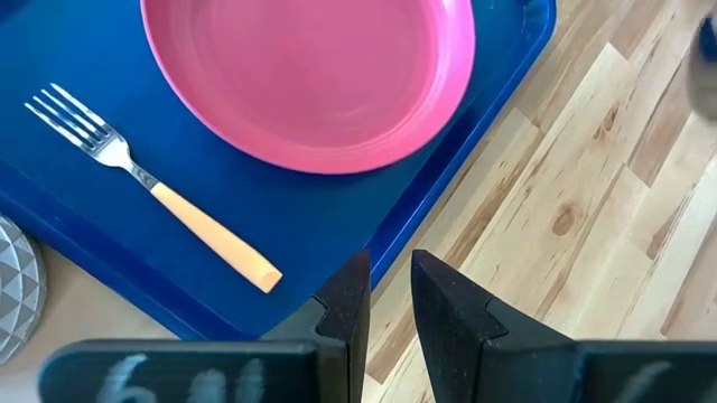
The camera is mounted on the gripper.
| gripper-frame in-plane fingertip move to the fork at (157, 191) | left by 155 mm, then down by 23 mm |
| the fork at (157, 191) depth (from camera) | 255 mm |
